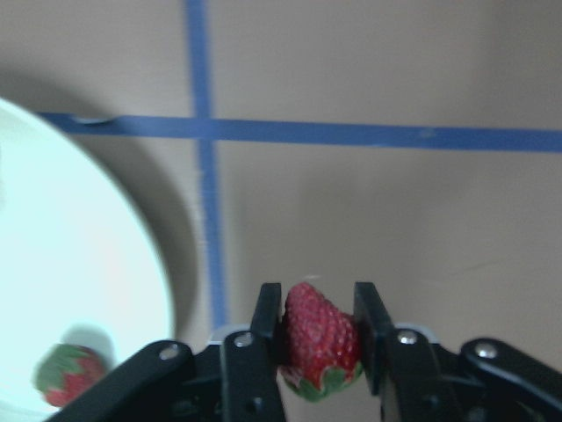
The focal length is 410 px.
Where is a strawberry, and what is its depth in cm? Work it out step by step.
Pixel: (322, 365)
Edge pixels: (318, 399), (324, 297)
Apparent span = sqrt((324 - 318)^2 + (399 - 297)^2) = 102 px
Real span: about 3.2 cm
Depth = focal length * real span / apparent span = 410 * 3.2 / 102 = 12.9 cm
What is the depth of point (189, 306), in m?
0.224
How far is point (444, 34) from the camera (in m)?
0.166
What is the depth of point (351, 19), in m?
0.168
